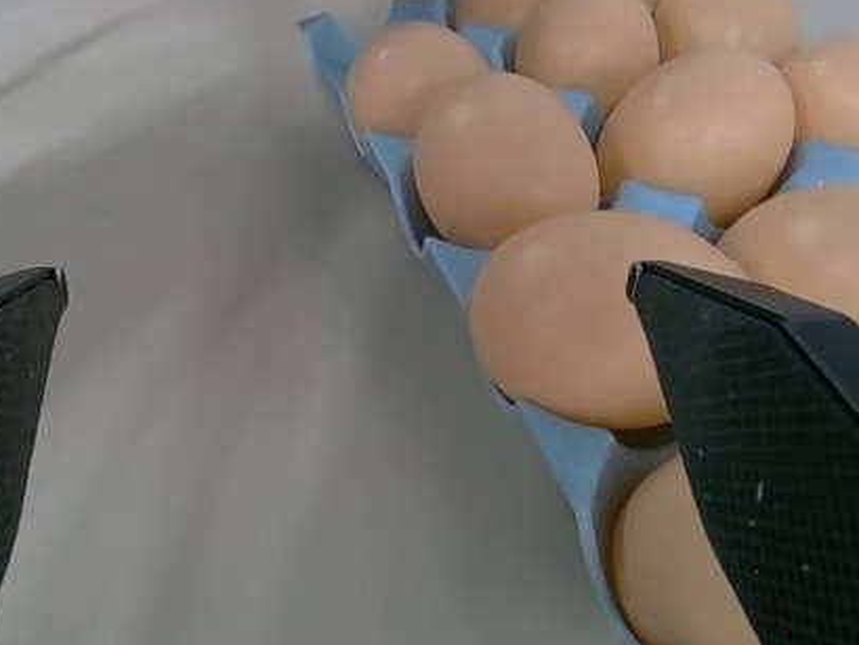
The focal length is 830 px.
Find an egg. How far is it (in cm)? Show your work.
Position in the image: (505, 162)
Edge pixels: (418, 189), (580, 124)
Apparent size = √((580 − 418)² + (189 − 124)²) = 175 px
Actual size ≈ 3.9 cm
Distance from the camera = focal length × actual size ÷ apparent size = 830 × 3.9 ÷ 175 = 18.5 cm
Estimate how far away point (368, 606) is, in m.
0.155
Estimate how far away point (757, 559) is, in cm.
7.6
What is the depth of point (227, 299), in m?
0.220
